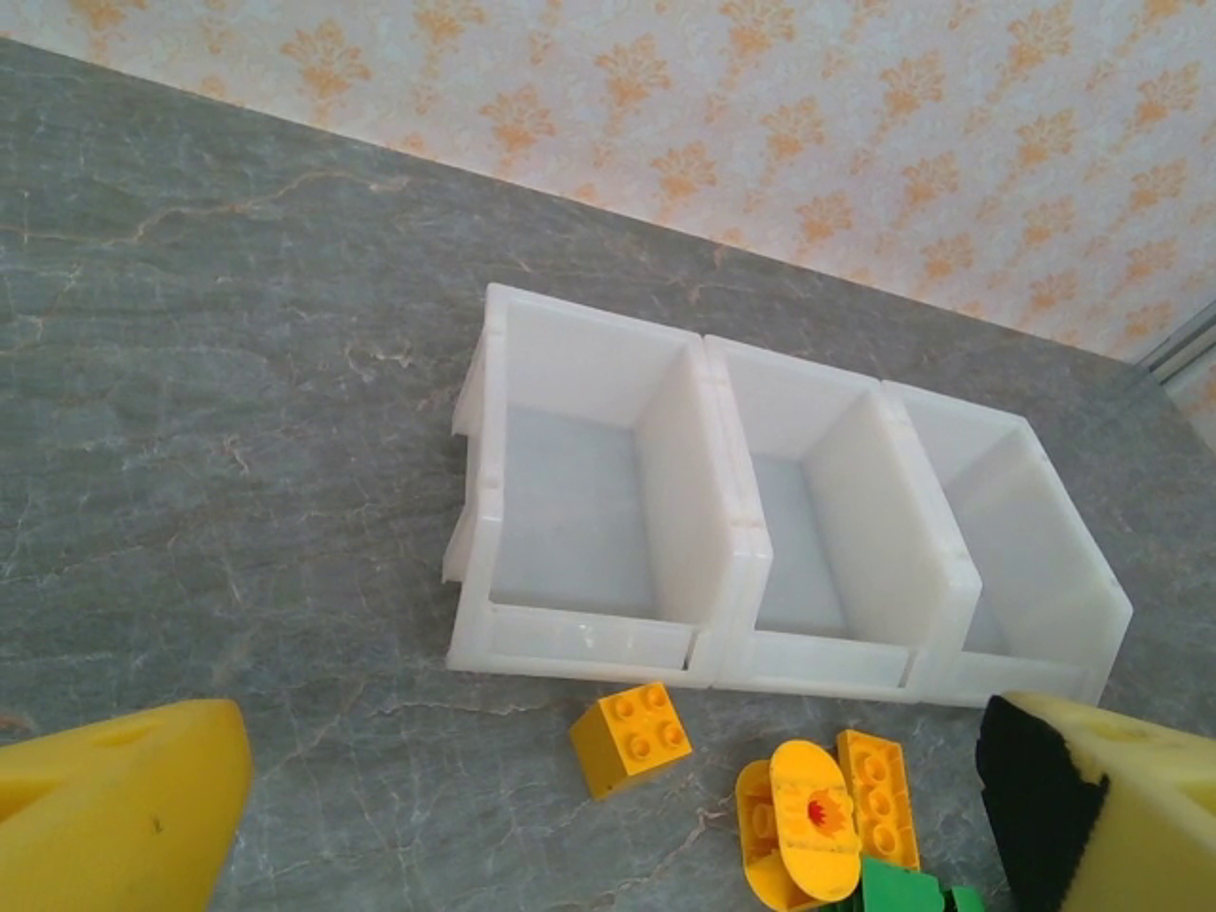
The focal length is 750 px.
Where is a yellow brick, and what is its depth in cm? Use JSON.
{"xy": [631, 738], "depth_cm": 29.7}
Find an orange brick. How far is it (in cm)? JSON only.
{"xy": [878, 798], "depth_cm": 35.4}
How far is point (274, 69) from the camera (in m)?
0.53
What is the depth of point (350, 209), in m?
0.49
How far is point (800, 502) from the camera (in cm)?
47.2
